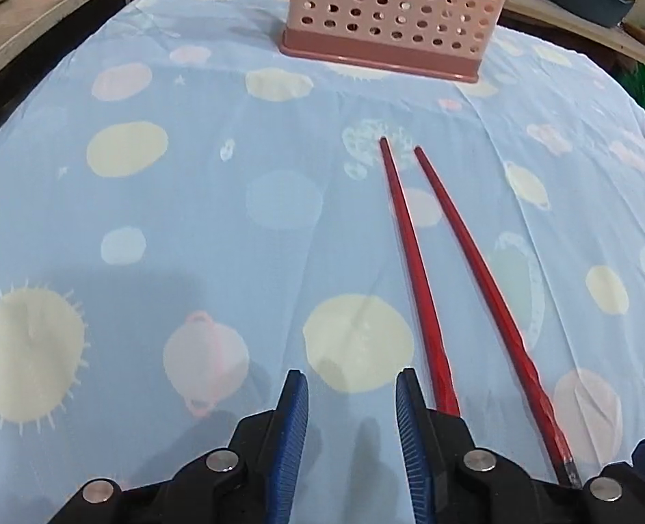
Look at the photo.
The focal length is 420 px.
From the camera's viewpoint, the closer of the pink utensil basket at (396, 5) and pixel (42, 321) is pixel (42, 321).
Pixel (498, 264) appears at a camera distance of 8.1 in.
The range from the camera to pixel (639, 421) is 6.1 in.
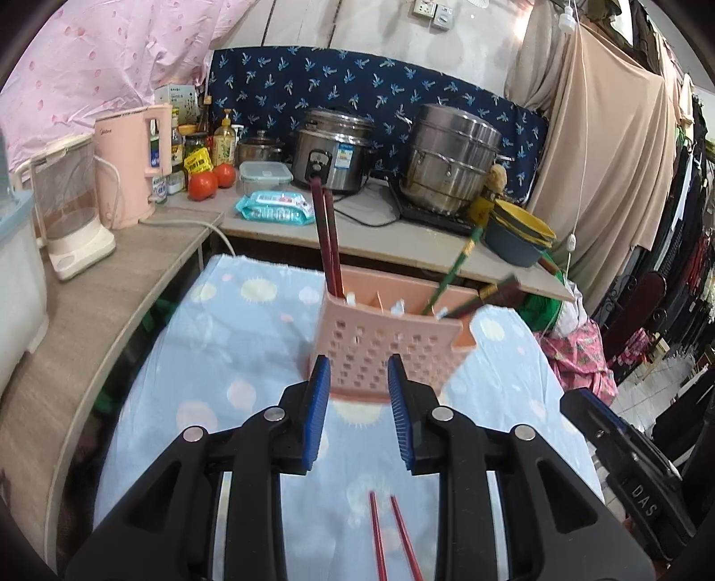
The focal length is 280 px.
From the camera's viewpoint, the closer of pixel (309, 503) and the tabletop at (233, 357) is pixel (309, 503).
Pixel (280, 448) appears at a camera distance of 2.6 in.
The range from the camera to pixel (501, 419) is 13.0 in.
